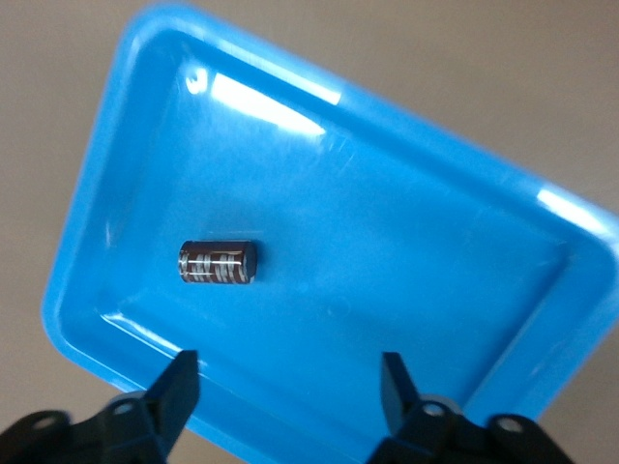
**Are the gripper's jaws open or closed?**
They are open.

**Is it point 38,297 or point 543,391 that's farther from the camera? Answer in JSON.**
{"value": "point 38,297"}

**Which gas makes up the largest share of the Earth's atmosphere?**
Nitrogen makes up the largest share of the Earth's atmosphere.

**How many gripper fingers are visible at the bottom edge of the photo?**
There are two gripper fingers visible.

**depth from camera for point 96,76
(Unit: cm) Answer in JSON.**
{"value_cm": 25.9}

**Which object lies further away from the lens, point 147,386 or the capacitor near 218,264? Answer in JSON.**
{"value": "point 147,386"}

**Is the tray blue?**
Yes, it is blue.

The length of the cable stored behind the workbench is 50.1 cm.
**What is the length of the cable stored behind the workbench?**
The cable stored behind the workbench is 50.1 cm long.

